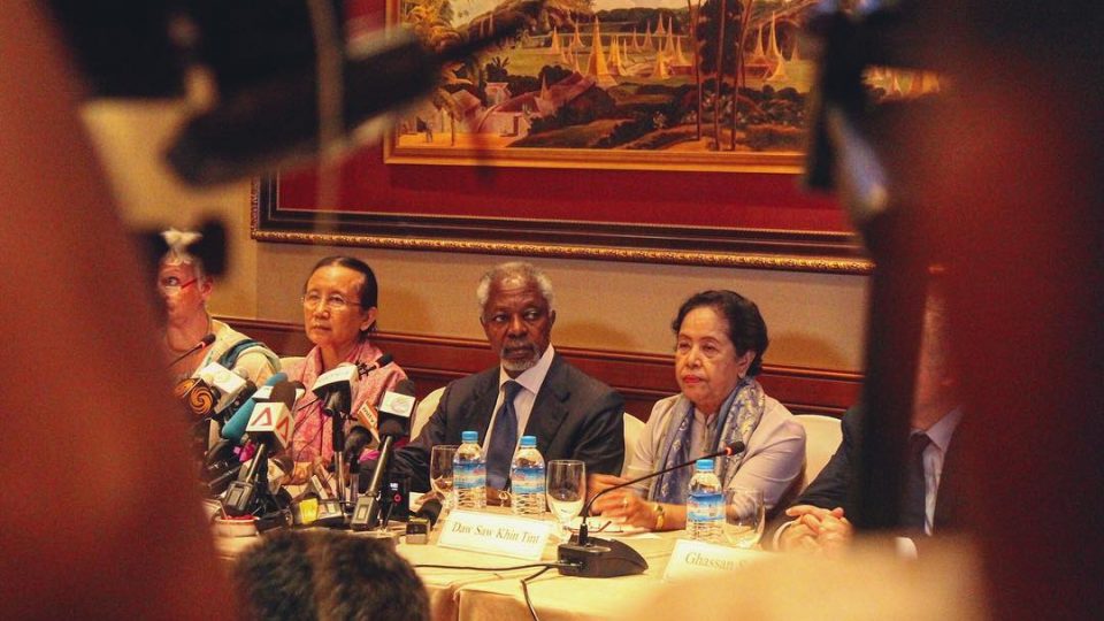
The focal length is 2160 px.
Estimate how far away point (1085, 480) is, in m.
1.76
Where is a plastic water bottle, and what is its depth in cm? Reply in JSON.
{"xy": [527, 478], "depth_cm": 463.2}
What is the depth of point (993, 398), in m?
1.76
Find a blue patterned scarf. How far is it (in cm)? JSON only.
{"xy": [727, 432], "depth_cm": 489.1}
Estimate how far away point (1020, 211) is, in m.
1.76
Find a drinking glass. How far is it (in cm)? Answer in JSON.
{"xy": [566, 491], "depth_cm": 444.1}
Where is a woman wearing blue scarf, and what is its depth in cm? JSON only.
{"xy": [711, 419], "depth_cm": 498.6}
